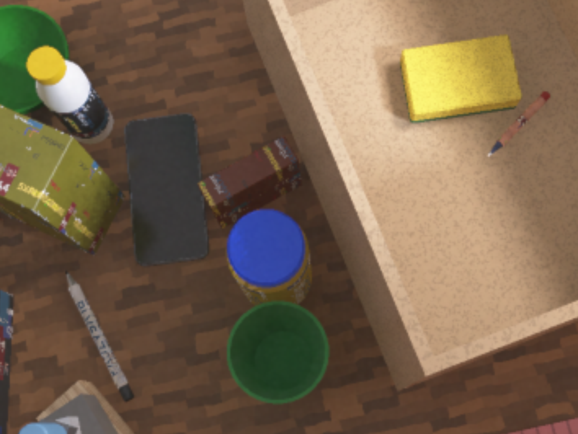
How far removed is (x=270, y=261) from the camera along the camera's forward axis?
62.6 centimetres

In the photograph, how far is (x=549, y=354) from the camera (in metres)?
0.729

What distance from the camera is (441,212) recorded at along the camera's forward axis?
766 millimetres

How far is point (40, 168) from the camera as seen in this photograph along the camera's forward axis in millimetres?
624

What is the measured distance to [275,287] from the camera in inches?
25.11

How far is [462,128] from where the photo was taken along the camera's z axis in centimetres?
78.7

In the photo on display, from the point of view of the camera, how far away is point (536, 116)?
0.787 meters
